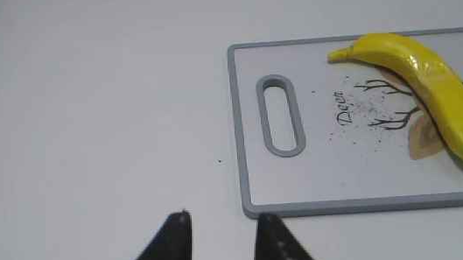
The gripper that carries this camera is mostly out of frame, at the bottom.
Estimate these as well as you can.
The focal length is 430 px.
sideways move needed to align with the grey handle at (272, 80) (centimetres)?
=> 6 centimetres right
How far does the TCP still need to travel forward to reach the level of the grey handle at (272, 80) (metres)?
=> 0.35 metres
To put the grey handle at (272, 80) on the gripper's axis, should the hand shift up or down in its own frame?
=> down
